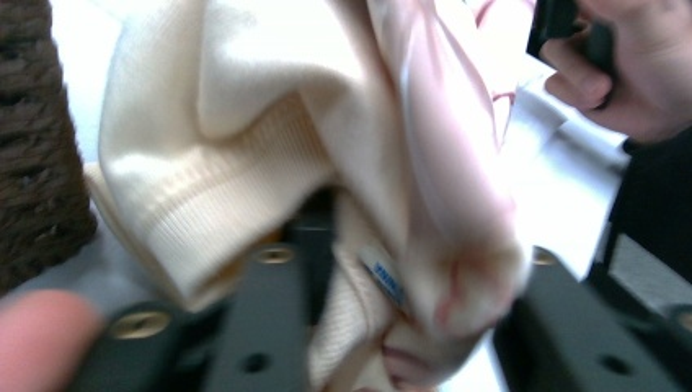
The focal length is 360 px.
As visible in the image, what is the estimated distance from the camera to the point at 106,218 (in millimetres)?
108

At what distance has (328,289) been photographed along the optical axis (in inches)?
3.07

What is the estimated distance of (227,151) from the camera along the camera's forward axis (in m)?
0.085

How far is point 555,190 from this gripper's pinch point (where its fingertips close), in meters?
0.185

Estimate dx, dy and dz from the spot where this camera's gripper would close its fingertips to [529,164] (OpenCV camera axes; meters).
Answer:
(0.122, -0.025, 0.142)

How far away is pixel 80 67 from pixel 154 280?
133 mm

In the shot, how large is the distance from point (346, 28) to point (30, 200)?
9.4 centimetres

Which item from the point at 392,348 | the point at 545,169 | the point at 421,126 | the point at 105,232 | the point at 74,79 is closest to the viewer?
the point at 421,126

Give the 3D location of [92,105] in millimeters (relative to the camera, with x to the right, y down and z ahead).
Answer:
(-119, -43, 164)

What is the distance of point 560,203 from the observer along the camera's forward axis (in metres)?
0.231

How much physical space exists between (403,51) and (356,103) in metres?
0.013

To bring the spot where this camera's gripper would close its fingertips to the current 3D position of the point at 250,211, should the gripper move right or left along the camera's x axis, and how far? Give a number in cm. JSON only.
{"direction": "left", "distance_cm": 3.2}

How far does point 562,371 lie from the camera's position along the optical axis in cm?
4.8

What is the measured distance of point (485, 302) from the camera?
0.210ft

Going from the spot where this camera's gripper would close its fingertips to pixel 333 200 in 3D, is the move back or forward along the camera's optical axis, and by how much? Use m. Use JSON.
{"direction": "back", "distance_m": 0.025}

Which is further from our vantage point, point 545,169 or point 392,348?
point 545,169

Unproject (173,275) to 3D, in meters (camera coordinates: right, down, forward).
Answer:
(-0.040, 0.018, 0.082)

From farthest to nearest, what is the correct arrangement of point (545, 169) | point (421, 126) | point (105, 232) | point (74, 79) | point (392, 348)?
1. point (545, 169)
2. point (74, 79)
3. point (105, 232)
4. point (392, 348)
5. point (421, 126)

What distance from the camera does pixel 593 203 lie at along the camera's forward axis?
0.796 ft

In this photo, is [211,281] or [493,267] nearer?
[493,267]

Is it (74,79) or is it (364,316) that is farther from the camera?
(74,79)

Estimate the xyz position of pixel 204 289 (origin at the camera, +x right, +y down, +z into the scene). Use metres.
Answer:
(-0.034, 0.022, 0.084)

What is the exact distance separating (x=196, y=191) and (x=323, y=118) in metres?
0.034

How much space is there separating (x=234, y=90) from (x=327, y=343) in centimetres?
5.7

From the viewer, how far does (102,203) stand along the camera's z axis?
0.325 ft

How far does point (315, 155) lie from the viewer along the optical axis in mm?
83
